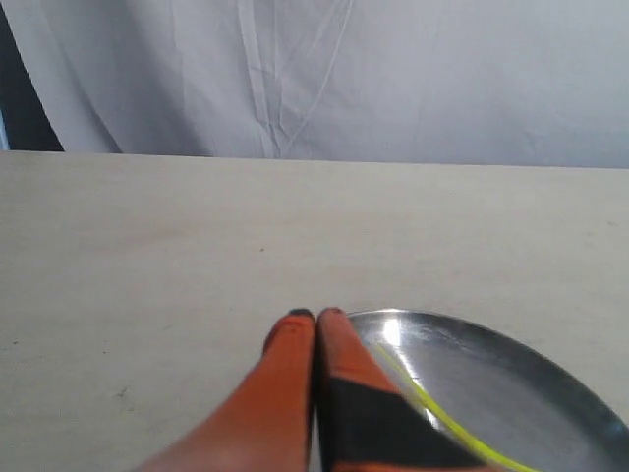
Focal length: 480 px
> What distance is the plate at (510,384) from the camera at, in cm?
The plate at (510,384) sits about 36.0 cm away.
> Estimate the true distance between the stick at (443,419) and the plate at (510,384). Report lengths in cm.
They're about 6.1 cm apart.
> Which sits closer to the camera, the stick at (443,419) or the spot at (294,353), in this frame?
The spot at (294,353) sits closer.
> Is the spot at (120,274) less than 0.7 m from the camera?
Yep.
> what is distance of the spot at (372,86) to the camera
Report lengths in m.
0.817 m or so.
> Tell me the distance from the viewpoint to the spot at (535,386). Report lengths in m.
Depth: 0.353 m.
